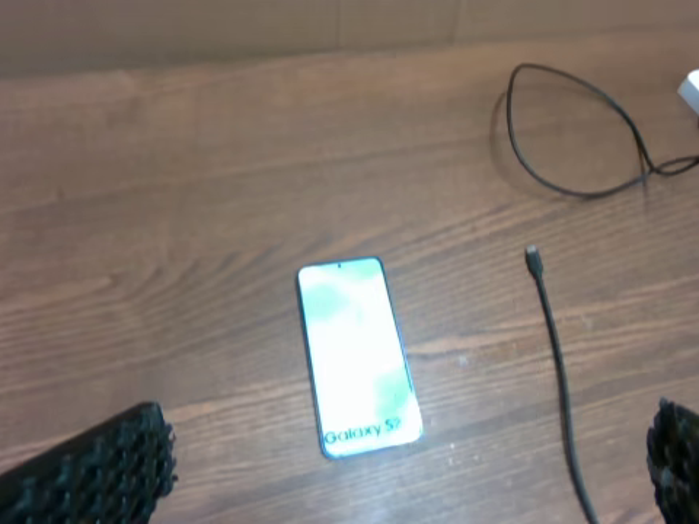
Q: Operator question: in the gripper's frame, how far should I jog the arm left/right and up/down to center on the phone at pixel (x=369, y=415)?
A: left: 2.1 centimetres, then down: 18.7 centimetres
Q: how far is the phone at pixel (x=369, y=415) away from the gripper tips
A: ~27.3 centimetres
